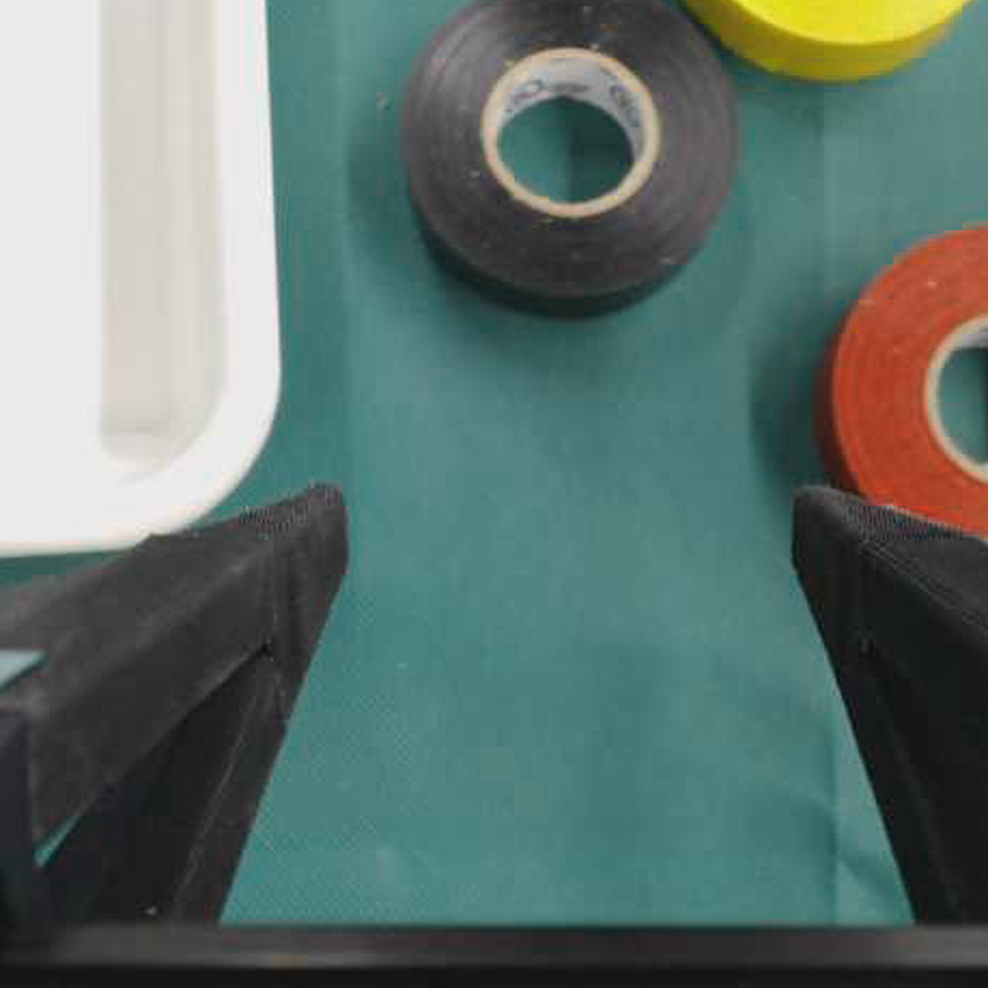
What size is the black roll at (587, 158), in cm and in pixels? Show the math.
Physical span ~ 7.0 cm
Edges: (450, 20), (687, 258)
Span in pixels = sqrt((687 - 450)**2 + (258 - 20)**2) = 336 px
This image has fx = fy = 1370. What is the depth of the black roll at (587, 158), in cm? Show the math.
Depth = focal length * physical span / span in pixels = 1370 * 7.0 / 336 = 28.5 cm
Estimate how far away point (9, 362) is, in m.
0.285
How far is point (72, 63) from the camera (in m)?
0.298
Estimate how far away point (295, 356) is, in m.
0.289
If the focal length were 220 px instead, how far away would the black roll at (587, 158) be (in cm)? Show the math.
Depth = focal length * physical span / span in pixels = 220 * 7.0 / 336 = 4.6 cm
